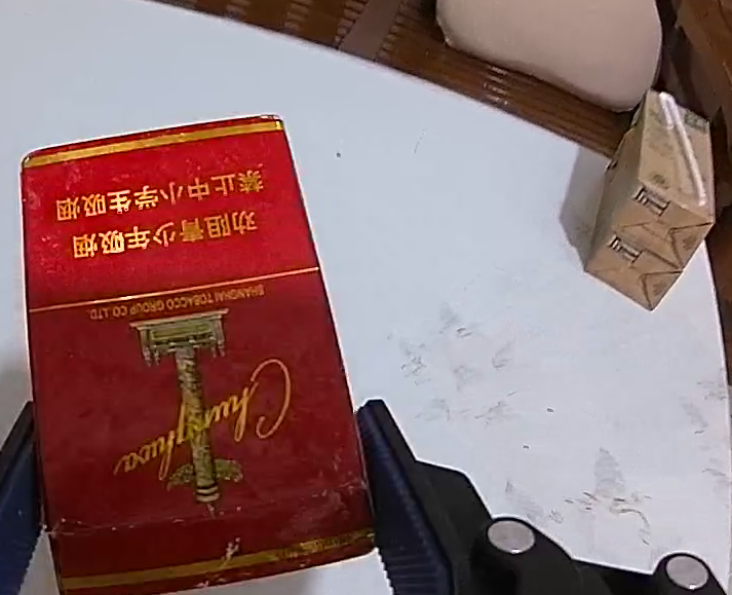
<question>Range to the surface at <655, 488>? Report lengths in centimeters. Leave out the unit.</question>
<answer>29.6</answer>
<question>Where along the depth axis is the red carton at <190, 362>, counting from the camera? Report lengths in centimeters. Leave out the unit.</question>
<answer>10.2</answer>
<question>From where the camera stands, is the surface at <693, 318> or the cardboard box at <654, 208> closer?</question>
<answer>cardboard box at <654, 208></answer>
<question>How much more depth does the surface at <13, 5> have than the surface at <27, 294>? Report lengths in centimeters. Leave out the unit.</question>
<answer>32.5</answer>
